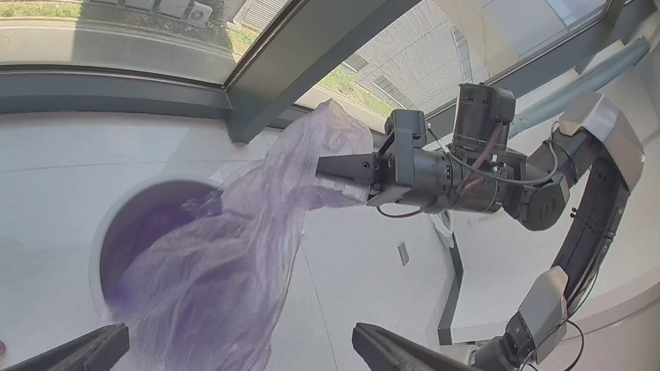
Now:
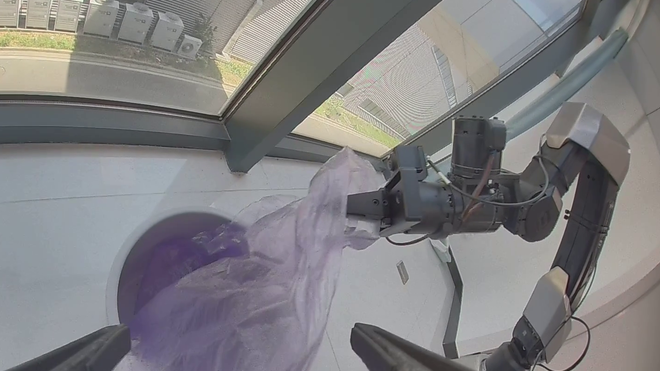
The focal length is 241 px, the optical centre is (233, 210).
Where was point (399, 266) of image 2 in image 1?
[400, 247]
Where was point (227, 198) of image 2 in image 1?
[227, 168]
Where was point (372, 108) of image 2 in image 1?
[386, 85]
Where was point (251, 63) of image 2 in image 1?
[259, 32]
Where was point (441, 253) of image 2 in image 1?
[444, 238]
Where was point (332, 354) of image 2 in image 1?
[326, 333]
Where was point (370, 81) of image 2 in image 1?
[386, 57]
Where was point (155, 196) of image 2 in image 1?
[157, 165]
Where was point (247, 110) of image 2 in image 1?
[250, 79]
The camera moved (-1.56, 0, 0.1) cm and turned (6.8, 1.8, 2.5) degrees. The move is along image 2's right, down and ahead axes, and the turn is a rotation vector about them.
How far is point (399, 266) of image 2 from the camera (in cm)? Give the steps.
In image 1: (400, 247)
Lens distortion: too large to triangulate
Depth by eye ≈ 111.6 cm
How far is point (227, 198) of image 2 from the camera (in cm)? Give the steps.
In image 1: (227, 168)
Lens distortion: small
With the camera's turn undone = (227, 168) rotated by (-6.8, -1.8, -2.5) degrees = (218, 197)
Shift in x = 218 - 227 = -9 px, too small to triangulate
Depth by eye ≈ 64.2 cm
